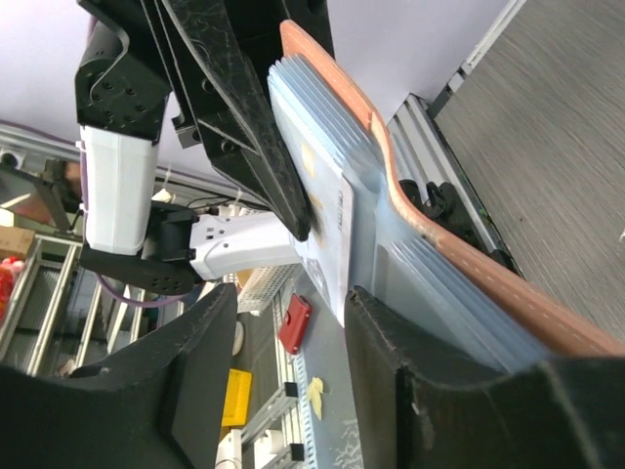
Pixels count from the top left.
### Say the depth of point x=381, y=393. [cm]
The camera is 7.9 centimeters from point x=381, y=393.

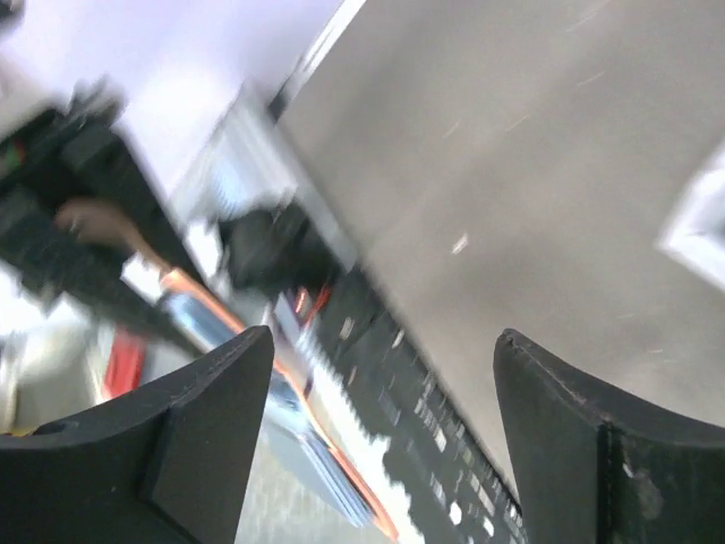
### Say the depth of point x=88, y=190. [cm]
The camera is 19.8 centimeters from point x=88, y=190.

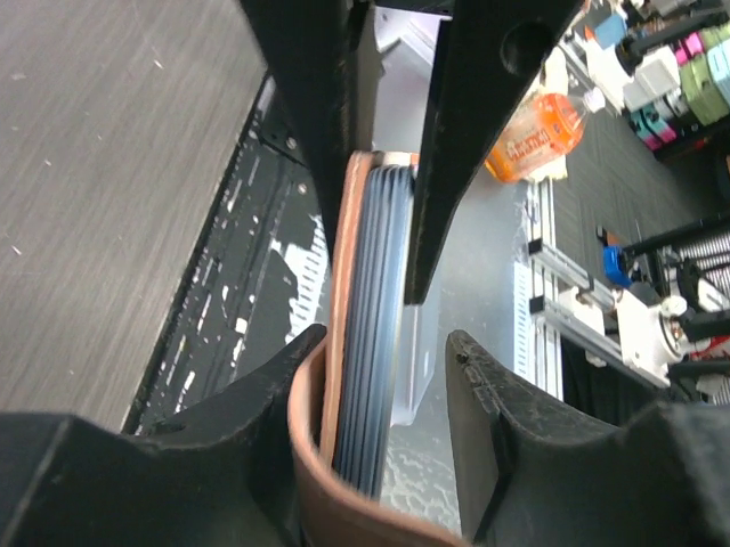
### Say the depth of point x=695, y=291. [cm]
The camera is 343.9 centimeters from point x=695, y=291.

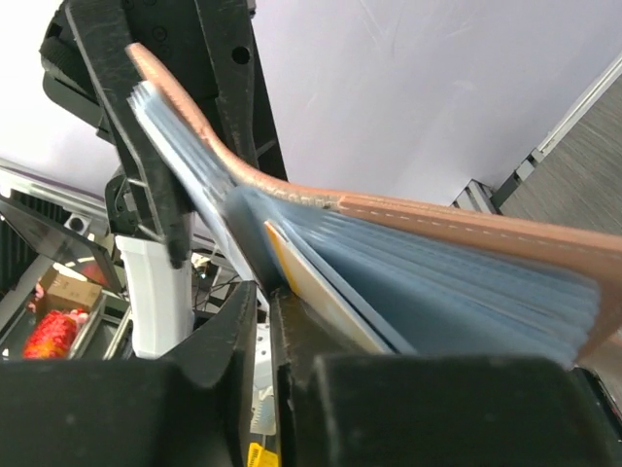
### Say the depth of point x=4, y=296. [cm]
The camera is 370.5 centimeters from point x=4, y=296.

